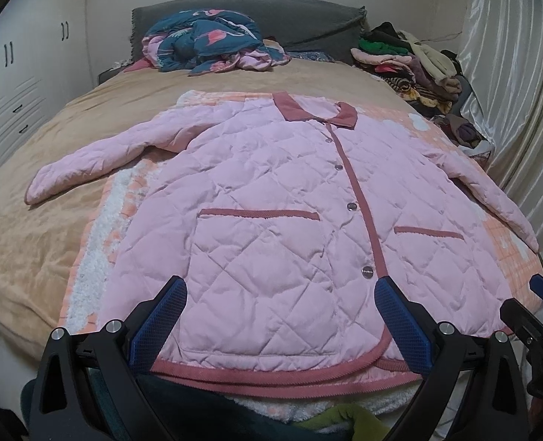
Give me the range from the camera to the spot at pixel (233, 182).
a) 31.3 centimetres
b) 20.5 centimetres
a

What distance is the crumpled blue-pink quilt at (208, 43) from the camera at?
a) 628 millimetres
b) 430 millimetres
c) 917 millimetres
c

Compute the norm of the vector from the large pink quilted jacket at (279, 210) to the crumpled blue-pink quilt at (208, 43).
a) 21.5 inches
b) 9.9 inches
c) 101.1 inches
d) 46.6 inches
d

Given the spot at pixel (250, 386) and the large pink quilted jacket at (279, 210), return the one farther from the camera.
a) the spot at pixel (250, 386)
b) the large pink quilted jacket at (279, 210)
b

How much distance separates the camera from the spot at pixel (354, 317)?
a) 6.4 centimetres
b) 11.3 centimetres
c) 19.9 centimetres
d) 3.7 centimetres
c

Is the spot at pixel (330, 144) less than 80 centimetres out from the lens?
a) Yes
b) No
a

